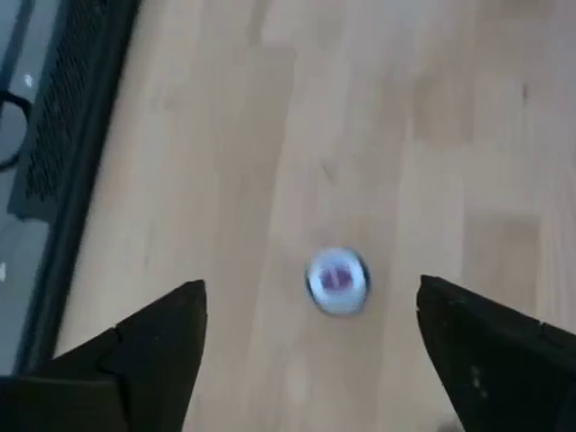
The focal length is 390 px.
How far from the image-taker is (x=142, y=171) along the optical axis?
0.315m

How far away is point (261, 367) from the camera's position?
0.271 m

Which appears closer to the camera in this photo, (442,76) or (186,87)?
(442,76)

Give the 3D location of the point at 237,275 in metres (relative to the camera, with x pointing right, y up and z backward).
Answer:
(-0.038, -0.044, -0.287)

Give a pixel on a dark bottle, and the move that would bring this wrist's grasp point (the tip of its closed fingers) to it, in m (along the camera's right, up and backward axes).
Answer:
[339, 280], offset (0.018, -0.010, -0.072)

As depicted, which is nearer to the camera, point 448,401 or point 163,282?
point 448,401

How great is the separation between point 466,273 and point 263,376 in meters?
0.155

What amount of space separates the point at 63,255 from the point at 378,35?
0.990 feet

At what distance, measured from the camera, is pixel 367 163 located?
0.937 feet

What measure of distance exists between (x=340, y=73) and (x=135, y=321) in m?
0.270

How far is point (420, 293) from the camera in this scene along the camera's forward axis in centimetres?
10.6

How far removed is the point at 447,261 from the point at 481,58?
15.0cm

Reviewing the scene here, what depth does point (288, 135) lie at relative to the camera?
0.983 ft

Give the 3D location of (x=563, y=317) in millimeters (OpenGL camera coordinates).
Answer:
(172, -64, -247)

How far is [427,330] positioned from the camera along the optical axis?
100mm

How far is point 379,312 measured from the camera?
26.5 centimetres

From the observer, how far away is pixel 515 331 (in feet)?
0.235

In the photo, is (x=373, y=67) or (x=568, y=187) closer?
(x=568, y=187)
